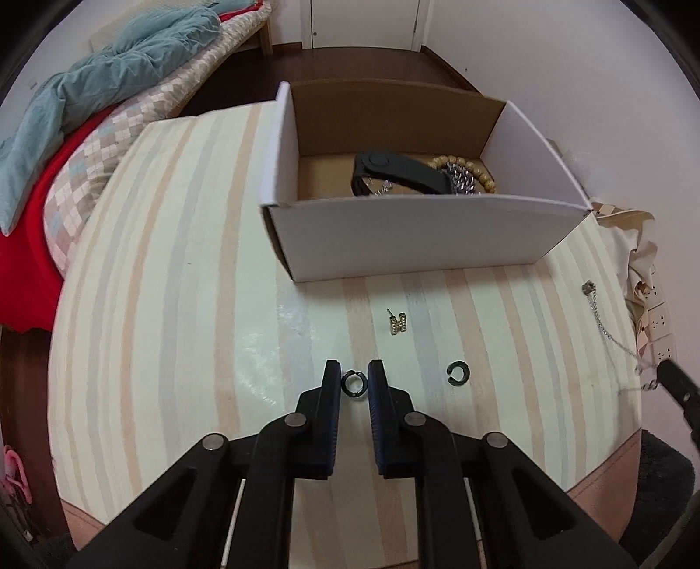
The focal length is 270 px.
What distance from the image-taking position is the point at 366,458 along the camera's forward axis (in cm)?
12.3

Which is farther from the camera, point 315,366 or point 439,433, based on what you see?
point 315,366

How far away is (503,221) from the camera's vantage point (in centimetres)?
11.8

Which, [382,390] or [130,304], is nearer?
[382,390]

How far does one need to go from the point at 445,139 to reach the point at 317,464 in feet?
0.785

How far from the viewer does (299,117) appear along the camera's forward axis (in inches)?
6.40

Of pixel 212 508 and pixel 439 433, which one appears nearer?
pixel 212 508

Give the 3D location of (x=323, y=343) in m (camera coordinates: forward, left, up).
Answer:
(0.145, 0.016, -0.025)

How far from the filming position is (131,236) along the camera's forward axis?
0.552 ft

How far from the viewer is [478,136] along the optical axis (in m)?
0.187

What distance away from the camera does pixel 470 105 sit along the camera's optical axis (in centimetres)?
15.7

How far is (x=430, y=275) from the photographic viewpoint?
164mm

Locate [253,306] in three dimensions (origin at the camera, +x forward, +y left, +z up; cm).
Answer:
(15.1, 5.8, -0.5)

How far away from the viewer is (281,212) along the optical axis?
0.314ft

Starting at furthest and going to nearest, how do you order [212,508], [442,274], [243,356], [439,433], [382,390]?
[442,274], [243,356], [382,390], [439,433], [212,508]

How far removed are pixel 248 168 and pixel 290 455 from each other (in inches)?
8.41

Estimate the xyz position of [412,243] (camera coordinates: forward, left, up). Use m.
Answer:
(0.130, -0.030, 0.027)

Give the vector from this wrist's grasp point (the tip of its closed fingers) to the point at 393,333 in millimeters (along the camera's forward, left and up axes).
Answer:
(18, -24, 14)

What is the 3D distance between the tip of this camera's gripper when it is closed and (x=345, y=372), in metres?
0.011

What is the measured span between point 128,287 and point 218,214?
91 mm

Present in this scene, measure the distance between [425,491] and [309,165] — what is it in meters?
0.214

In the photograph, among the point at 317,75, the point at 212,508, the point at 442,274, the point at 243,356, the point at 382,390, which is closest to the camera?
the point at 212,508

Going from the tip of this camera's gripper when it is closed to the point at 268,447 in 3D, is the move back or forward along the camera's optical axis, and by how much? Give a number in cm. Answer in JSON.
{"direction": "back", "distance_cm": 6.8}

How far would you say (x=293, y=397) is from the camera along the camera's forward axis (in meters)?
0.134

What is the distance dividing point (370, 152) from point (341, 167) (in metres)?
0.075

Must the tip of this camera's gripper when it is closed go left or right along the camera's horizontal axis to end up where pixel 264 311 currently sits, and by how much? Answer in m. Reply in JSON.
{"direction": "left", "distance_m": 0.051}

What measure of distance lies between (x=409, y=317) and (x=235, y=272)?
111 mm
